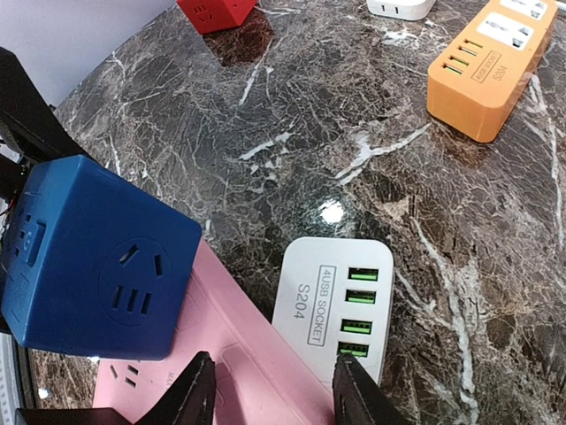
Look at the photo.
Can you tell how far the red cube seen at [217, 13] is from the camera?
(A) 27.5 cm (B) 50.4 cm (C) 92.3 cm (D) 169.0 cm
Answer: A
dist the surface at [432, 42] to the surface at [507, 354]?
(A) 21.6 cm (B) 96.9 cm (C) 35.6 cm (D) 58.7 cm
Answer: A
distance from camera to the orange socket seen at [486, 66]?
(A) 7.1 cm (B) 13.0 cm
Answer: B
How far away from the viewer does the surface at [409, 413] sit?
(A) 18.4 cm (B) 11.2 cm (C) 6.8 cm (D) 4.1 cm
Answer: B
